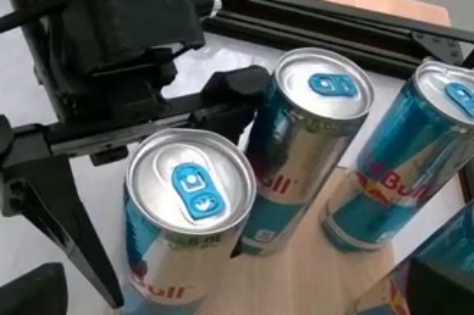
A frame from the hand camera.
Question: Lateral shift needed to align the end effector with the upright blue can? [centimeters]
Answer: 1.9 cm to the left or so.

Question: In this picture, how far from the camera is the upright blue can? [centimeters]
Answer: Depth: 18.8 cm.

